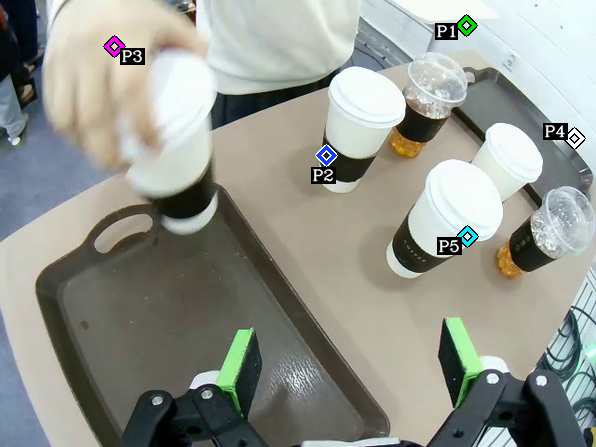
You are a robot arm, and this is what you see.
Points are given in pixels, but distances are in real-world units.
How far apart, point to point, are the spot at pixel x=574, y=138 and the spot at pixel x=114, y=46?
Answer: 1841 mm.
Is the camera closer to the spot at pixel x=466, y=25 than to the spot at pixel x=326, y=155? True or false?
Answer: False.
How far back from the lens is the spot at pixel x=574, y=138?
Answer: 1217 mm.
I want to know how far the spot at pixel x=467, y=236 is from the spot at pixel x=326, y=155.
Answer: 212 mm.
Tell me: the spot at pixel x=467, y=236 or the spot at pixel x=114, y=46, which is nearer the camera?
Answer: The spot at pixel x=114, y=46.
